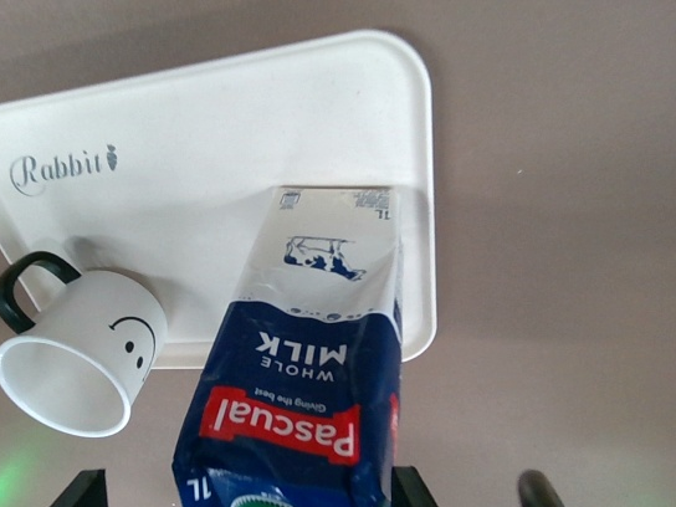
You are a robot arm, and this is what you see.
how far is the cup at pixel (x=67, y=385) off the gripper centerline, left or right? Measure in mm. Reply in plain English.
Maybe 144 mm to the left.
how to center the jaws on the tray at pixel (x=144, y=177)? left or right, up or down, how much
Measure in mm. Reply in plain English.
Move 76 mm to the left and 122 mm up to align with the tray.
Would a 300 mm advance of the TCP along its approach vector fall short of the cup?
No
